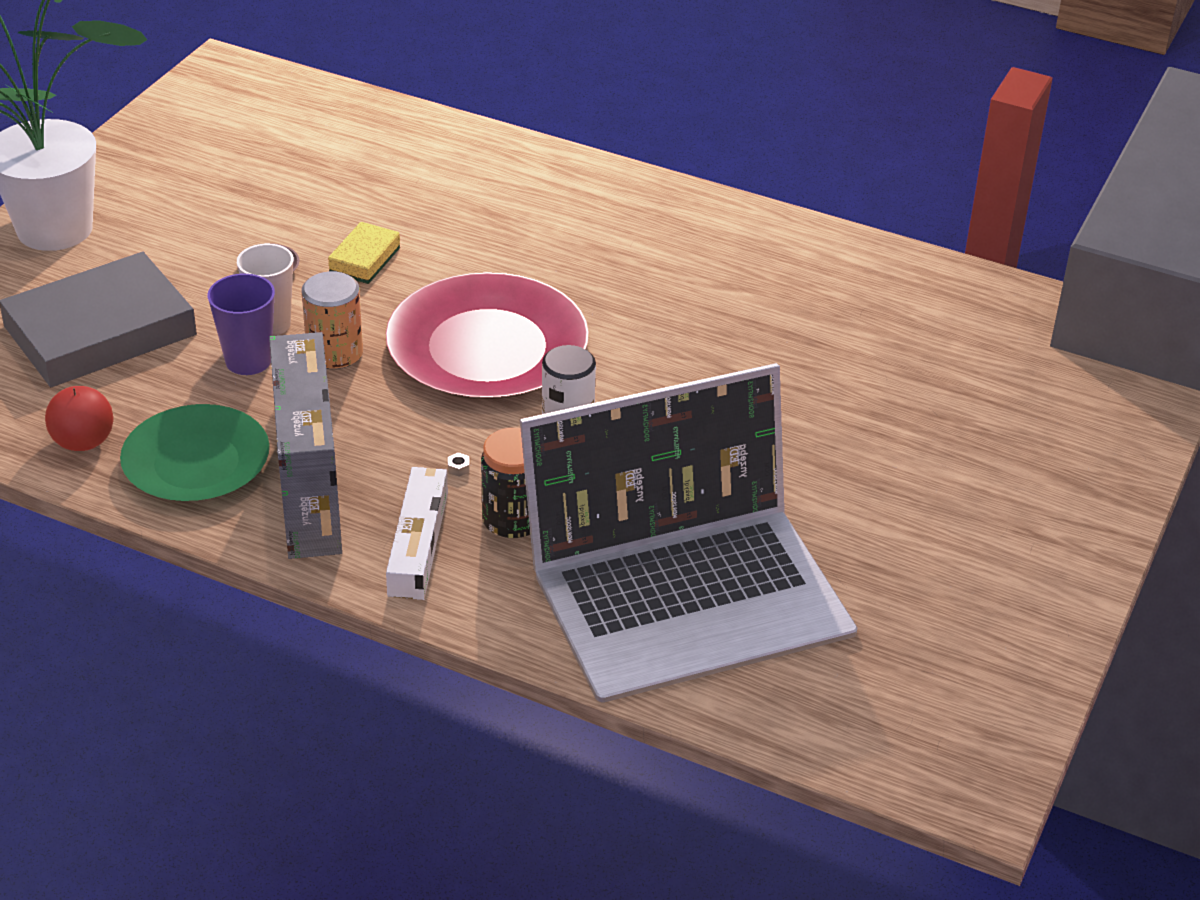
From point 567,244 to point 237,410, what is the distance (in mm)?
575

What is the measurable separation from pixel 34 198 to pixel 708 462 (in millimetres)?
1034

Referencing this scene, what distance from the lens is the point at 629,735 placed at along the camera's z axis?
232.6cm

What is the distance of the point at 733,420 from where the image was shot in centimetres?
247.5

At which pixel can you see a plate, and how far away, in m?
(482, 333), 2.816 m

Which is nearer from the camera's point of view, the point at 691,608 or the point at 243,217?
the point at 691,608

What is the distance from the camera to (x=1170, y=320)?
2.724m

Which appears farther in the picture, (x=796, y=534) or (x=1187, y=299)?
(x=1187, y=299)

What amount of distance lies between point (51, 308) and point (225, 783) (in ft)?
3.059

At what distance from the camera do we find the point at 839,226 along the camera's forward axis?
3032 millimetres

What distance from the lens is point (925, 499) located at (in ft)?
8.512

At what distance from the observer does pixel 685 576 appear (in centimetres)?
246.4

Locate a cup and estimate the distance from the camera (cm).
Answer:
[243, 321], 267.3 cm

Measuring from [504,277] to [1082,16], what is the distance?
2.768m

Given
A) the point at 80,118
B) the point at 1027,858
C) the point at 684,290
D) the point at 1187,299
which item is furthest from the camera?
the point at 80,118

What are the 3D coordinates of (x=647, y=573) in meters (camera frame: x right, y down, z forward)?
(0.056, 0.144, 2.467)

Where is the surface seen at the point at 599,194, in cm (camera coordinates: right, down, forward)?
(-0.1, -37.3, 307.8)

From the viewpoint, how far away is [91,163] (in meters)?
2.888

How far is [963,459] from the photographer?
2.653 meters
